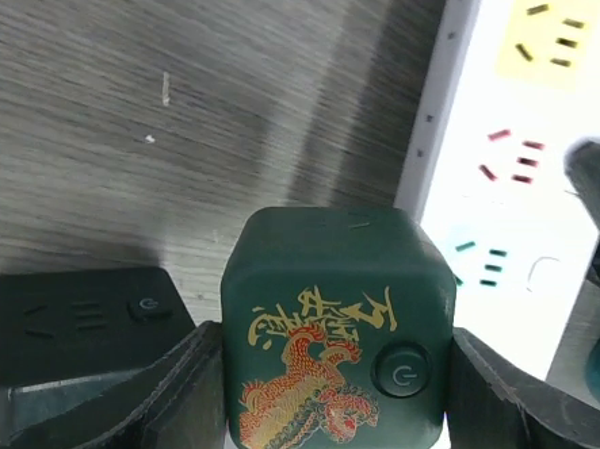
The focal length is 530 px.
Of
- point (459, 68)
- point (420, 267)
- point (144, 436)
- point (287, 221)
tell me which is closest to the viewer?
point (144, 436)

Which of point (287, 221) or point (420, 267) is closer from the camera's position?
point (420, 267)

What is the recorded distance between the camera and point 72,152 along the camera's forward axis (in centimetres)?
18.2

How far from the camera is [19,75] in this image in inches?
6.55

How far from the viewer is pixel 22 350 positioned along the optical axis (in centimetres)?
15.6

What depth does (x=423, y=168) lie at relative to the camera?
19.1cm

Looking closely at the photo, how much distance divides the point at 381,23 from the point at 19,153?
0.136 m

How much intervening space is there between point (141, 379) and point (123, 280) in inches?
4.21

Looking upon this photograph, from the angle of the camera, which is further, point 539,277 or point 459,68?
point 539,277

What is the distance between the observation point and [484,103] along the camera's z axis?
17.8 cm

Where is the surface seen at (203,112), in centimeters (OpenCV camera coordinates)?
(-3.3, -3.9, 19.5)

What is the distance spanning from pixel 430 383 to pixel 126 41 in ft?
0.449

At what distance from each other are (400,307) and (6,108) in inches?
5.16

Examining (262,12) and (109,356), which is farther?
(262,12)

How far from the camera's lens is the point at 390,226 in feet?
0.480

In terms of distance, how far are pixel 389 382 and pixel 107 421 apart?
0.068 m

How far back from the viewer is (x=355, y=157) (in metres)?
0.232

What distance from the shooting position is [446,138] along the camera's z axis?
7.15 inches

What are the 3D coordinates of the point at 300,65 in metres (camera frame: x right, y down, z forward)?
(0.001, -0.059, 0.203)

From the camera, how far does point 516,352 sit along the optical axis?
0.210 metres

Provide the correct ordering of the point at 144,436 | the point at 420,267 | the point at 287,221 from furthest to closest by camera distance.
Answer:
the point at 287,221 > the point at 420,267 > the point at 144,436

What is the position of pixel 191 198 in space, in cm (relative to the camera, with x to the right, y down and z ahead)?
(-4.0, -1.0, 20.7)

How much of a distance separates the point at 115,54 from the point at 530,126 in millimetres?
139
